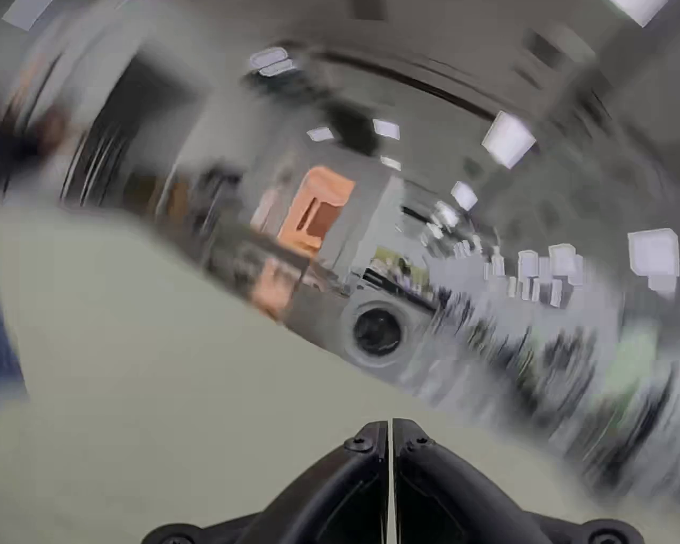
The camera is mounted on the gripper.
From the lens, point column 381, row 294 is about 79.6 in away.
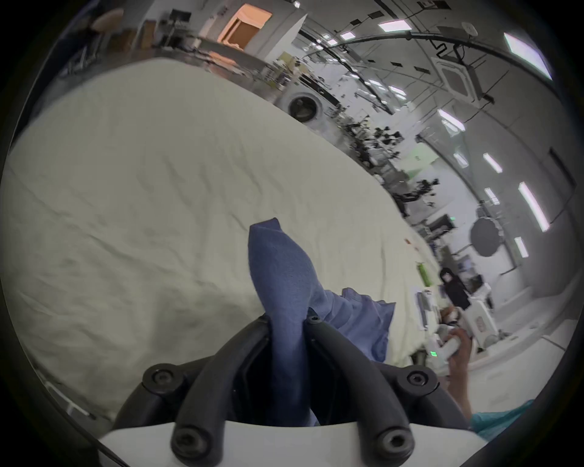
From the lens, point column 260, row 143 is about 17.2 in away.
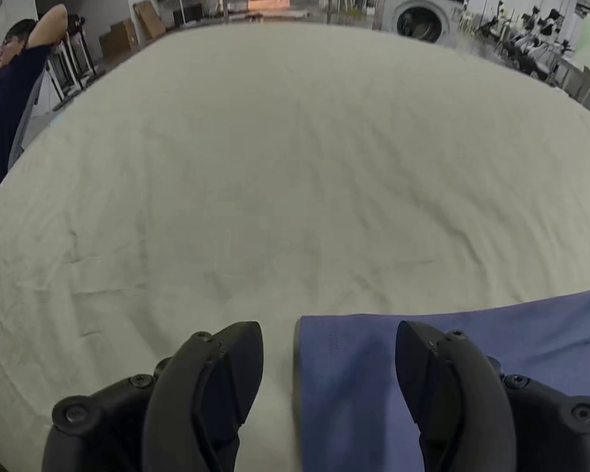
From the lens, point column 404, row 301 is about 5.7 in away.
